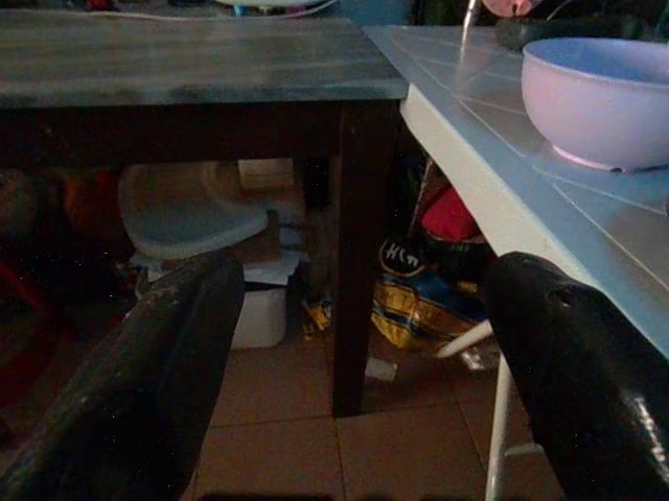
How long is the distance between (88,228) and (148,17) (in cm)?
49.7

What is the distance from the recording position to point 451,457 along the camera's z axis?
0.797m

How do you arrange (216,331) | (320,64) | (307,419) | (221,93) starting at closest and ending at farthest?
(216,331) → (221,93) → (320,64) → (307,419)

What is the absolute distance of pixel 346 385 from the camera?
2.561 feet

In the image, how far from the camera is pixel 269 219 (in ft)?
3.000

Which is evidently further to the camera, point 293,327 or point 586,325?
point 293,327

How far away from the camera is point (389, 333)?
0.868 metres

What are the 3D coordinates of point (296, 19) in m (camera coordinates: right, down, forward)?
(-0.067, -0.372, 0.675)

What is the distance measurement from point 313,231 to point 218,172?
0.283 metres

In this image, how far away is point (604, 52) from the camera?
1.020 ft

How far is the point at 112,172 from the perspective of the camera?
36.27 inches

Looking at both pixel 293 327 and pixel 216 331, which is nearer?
pixel 216 331

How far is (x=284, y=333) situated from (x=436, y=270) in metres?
0.382

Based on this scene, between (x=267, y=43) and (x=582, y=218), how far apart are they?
460 millimetres

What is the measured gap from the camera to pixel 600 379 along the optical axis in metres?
0.061

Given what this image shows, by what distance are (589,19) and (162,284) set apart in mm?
681

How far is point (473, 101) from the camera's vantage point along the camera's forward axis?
0.386m

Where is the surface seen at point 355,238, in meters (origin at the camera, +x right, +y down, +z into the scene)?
(0.023, -0.016, 0.554)

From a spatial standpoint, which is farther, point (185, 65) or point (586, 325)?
point (185, 65)

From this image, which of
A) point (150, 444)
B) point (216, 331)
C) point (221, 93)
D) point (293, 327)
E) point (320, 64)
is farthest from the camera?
point (293, 327)

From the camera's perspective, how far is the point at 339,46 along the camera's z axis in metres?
0.541

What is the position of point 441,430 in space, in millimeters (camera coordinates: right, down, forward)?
(205, 356, 838)

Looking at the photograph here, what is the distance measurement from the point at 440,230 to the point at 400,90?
0.491m
